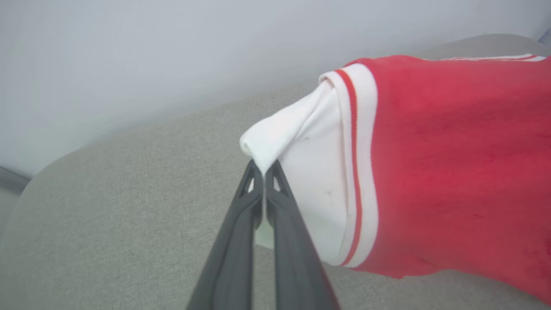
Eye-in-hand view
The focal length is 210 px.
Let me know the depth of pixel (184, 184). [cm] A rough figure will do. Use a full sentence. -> The distance from the camera to pixel (184, 184) is 29 cm.
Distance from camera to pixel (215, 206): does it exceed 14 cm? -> Yes.
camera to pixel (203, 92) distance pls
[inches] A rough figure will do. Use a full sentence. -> The camera sees pixel (203, 92) at a depth of 20 in.
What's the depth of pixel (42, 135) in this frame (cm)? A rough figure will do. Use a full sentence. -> Pixel (42, 135) appears at a camera distance of 48 cm.
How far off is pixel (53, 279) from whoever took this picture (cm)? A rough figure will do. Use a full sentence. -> Along the camera's viewing axis, pixel (53, 279) is 24 cm out.
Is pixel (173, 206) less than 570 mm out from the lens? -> Yes.
